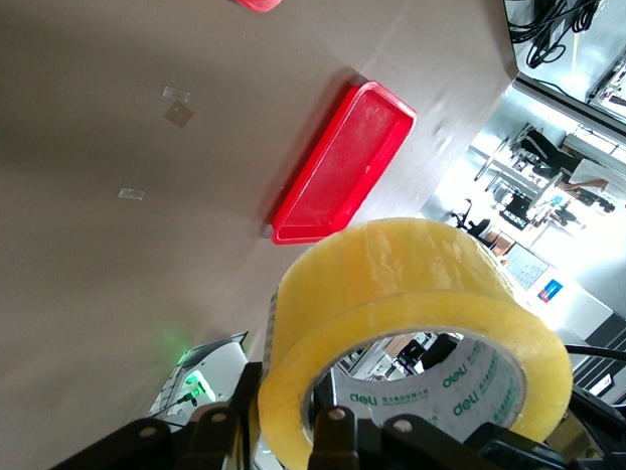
The distance from the camera to the tape at (392,283) is 11.7 cm.
In this image, the depth of pixel (20,433) is roughly 60.7 cm.
The tape at (392,283) lies at a distance from pixel (479,327) of about 3.0 cm.
The vector from pixel (20,433) to pixel (87,349) has a length of 17.7 cm.
